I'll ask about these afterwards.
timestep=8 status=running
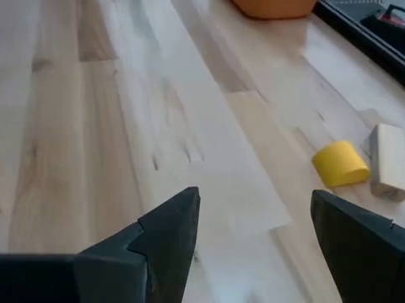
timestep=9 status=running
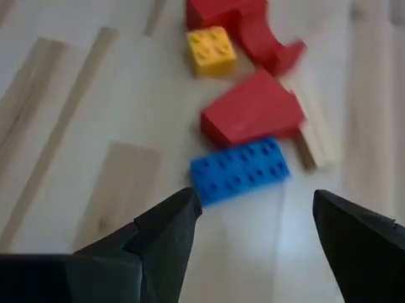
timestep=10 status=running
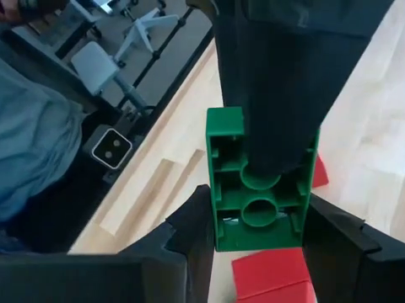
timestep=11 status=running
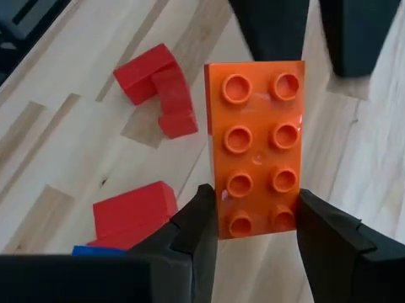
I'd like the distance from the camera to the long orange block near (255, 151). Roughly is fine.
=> I'd say 9 cm.
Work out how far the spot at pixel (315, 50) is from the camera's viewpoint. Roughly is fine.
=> Roughly 28 cm.
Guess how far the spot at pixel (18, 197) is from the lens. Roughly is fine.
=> The depth is 29 cm.
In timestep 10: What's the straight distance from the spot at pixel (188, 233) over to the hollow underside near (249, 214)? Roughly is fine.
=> Looks like 3 cm.
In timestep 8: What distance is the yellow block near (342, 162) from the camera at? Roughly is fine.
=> Close to 20 cm.
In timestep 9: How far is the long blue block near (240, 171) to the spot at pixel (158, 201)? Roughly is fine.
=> The distance is about 6 cm.
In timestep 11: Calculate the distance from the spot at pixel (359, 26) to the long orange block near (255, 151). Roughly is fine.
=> Estimated: 5 cm.
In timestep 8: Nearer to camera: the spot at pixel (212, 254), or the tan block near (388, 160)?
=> The spot at pixel (212, 254) is closer to the camera.
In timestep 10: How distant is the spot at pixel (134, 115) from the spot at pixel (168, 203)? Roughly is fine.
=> Best guess: 15 cm.
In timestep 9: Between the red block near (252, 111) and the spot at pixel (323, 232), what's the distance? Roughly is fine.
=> My estimate is 11 cm.
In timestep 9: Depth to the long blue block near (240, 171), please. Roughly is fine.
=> The depth is 18 cm.
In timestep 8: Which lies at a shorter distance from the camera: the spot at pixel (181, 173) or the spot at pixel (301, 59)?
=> That would be the spot at pixel (181, 173).
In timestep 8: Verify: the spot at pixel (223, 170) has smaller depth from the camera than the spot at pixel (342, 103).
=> yes
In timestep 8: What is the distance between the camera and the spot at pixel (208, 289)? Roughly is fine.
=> About 16 cm.
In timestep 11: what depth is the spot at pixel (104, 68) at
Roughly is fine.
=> The spot at pixel (104, 68) sits about 34 cm away.
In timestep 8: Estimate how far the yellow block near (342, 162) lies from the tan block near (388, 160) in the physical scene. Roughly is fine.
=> Around 4 cm, point to point.
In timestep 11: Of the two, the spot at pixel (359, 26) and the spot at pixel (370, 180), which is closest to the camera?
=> That's the spot at pixel (359, 26).
